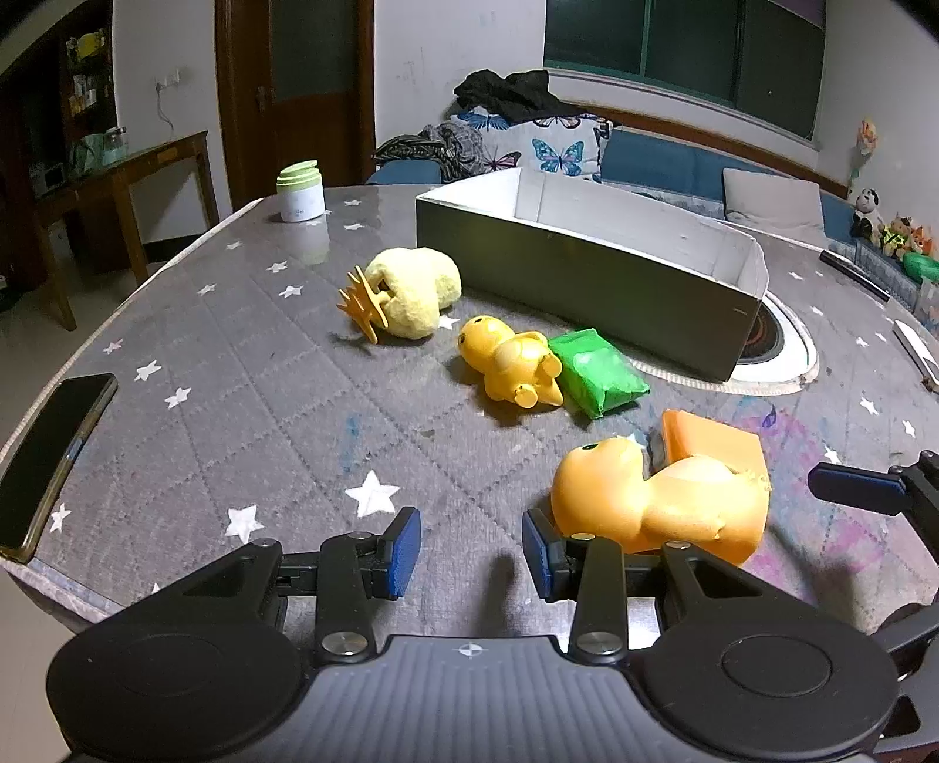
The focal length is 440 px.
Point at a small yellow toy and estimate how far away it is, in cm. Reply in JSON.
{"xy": [520, 369], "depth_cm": 22.5}
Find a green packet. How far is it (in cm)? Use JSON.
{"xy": [598, 377], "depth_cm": 23.5}
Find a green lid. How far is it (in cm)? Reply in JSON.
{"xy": [298, 176], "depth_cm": 47.2}
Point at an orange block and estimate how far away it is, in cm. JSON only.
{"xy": [686, 433], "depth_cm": 20.6}
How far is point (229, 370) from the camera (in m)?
0.270
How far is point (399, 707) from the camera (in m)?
0.047
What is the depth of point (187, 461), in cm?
20.9
